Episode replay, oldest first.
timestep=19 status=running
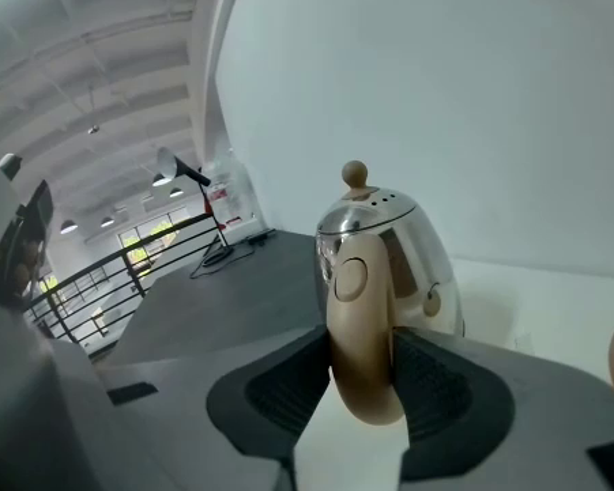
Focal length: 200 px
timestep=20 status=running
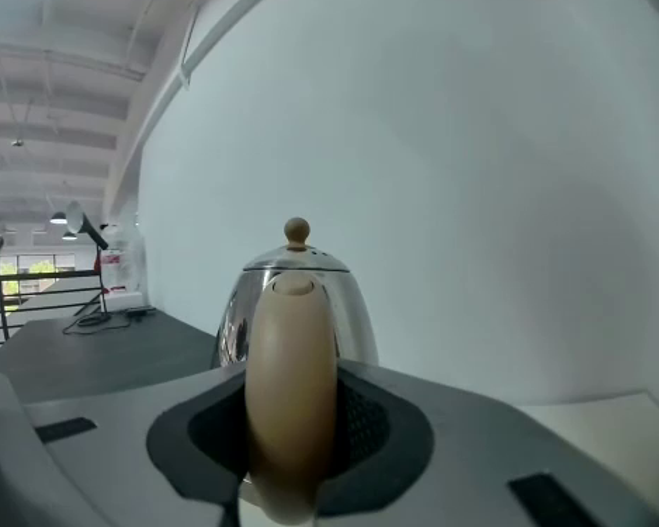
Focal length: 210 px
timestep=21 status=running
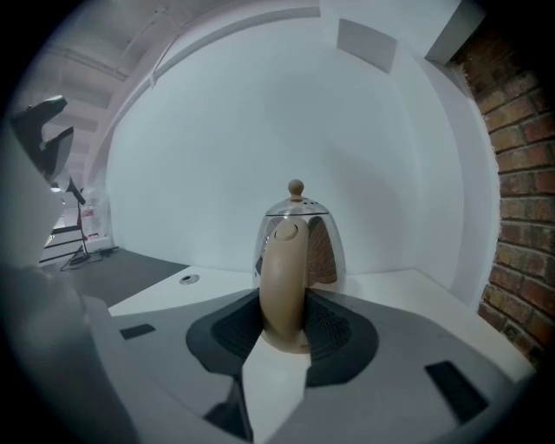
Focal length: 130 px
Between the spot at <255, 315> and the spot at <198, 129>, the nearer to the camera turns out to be the spot at <255, 315>.
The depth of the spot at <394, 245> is 288 mm.
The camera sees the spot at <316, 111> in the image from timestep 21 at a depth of 300 mm.
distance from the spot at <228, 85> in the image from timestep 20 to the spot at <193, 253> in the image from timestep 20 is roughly 674 mm
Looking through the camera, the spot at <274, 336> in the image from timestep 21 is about 87 mm away.
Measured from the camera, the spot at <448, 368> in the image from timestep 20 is 306 mm away.
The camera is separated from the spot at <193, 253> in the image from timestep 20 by 712 mm.
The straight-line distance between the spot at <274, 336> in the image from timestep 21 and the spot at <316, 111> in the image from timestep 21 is 480 mm.
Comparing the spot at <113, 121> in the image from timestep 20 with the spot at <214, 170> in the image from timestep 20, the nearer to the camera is the spot at <214, 170> in the image from timestep 20.
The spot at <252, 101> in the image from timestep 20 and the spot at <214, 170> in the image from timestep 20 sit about 266 mm from each other.
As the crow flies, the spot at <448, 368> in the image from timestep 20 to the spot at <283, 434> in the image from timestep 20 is 326 mm.
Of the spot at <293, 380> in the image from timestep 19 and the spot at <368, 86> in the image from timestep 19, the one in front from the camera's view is the spot at <293, 380> in the image from timestep 19.
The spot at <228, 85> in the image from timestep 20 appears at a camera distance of 574 mm.
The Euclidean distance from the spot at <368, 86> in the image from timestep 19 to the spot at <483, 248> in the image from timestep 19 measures 391 mm.
